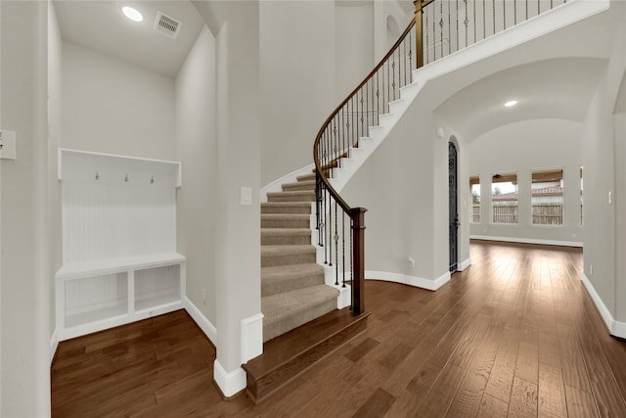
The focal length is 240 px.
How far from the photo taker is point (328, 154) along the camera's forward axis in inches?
184

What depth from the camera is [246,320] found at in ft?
5.19

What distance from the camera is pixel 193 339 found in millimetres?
2150

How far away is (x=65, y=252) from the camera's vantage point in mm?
2387

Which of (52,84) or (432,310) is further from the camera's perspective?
(432,310)

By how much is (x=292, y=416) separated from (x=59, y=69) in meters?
3.52

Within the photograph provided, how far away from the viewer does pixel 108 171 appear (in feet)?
8.55

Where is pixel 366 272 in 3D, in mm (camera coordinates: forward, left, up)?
(3848, -866, -1033)

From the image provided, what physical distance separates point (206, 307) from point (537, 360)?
2.76 m

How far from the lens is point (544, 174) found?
780cm

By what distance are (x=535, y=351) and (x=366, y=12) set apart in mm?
6911

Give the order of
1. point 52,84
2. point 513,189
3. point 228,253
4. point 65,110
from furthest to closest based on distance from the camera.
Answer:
point 513,189
point 65,110
point 52,84
point 228,253

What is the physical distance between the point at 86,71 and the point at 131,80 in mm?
381

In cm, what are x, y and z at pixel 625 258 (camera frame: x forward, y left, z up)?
(214, -282, -45)

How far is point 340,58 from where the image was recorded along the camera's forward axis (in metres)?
5.48

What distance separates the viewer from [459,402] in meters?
1.43

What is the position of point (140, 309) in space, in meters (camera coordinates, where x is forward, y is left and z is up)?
(2.53, 1.85, -1.08)

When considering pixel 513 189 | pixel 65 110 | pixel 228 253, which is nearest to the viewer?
pixel 228 253

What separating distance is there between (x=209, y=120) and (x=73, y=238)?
191cm

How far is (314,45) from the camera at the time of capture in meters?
4.81

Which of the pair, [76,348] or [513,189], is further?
[513,189]

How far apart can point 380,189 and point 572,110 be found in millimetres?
3062

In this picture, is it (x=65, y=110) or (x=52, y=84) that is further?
(x=65, y=110)
